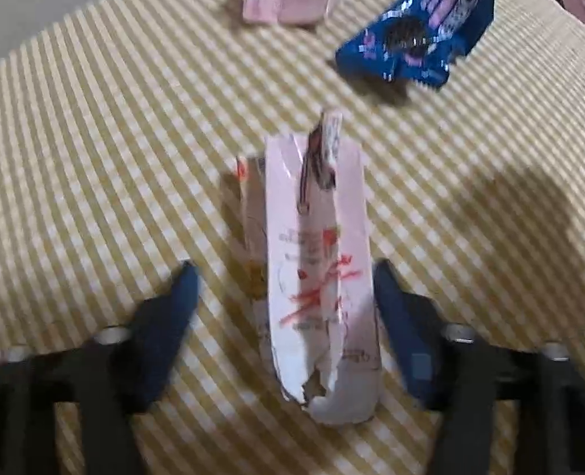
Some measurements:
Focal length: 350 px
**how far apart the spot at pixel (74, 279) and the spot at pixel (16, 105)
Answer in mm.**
Between the spot at pixel (74, 279) and the spot at pixel (16, 105), the distance is 130 mm.

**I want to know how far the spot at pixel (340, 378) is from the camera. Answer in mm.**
Relative to the camera, the spot at pixel (340, 378) sits at a depth of 109 mm.

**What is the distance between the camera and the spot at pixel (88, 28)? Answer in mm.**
The spot at pixel (88, 28) lies at roughly 180 mm from the camera.

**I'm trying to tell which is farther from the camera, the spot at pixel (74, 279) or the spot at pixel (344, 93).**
Comparing the spot at pixel (344, 93) and the spot at pixel (74, 279), the more distant object is the spot at pixel (344, 93).

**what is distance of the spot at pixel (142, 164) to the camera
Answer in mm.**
The spot at pixel (142, 164) appears at a camera distance of 154 mm.

